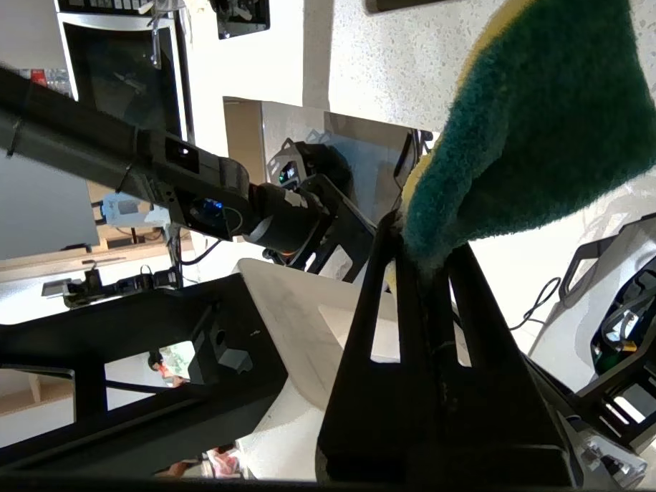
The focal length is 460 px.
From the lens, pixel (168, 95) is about 53.0in away.
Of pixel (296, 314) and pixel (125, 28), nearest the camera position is pixel (296, 314).
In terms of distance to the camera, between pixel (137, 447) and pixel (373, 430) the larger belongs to pixel (137, 447).
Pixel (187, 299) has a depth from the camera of 11.4in.
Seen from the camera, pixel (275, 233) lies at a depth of 24.1in.
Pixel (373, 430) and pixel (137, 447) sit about 7.1in from each other.
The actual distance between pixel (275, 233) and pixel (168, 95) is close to 36.3in.
